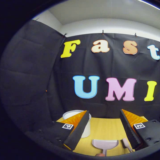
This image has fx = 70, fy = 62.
* **viewer distance to the spot at pixel <96, 41>:** 22.8 in.
* **the spot at pixel <104, 62> distance to camera:** 20.6 in.
* **closest to lens, the spot at pixel <141, 37> or the spot at pixel <157, 83>:** The spot at pixel <157, 83>.
* **the spot at pixel <127, 87> depth estimate:** 17.1 in.
